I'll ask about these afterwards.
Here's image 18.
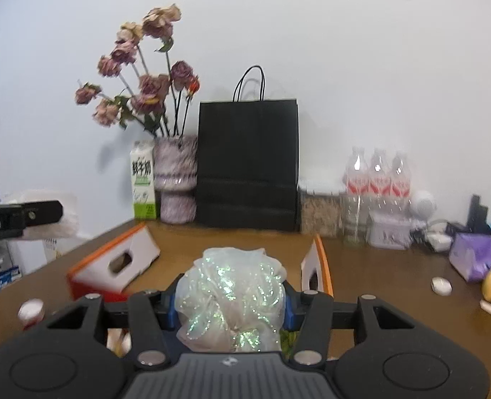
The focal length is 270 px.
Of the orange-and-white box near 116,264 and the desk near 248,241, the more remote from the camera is the desk.
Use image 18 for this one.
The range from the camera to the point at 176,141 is 668 mm.
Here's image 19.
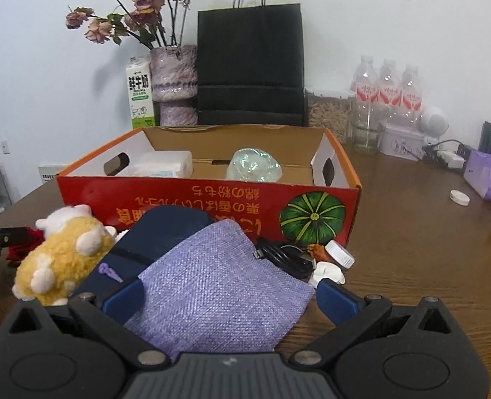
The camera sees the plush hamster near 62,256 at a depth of 171 mm.
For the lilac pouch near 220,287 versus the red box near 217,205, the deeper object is the red box.
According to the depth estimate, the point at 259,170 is 314 mm from the camera.
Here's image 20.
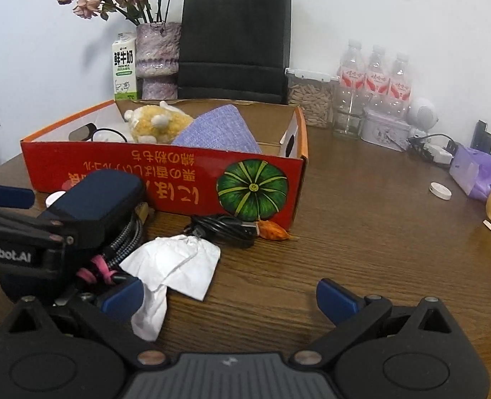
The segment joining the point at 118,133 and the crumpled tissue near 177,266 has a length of 264 mm.
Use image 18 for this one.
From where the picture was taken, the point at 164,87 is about 576 mm away.
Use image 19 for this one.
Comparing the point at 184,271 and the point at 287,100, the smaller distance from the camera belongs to the point at 184,271.
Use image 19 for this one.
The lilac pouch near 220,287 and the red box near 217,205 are 92 mm apart.
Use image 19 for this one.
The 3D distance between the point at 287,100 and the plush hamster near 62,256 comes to 540 mm.
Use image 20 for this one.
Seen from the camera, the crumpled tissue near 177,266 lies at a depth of 164 mm.
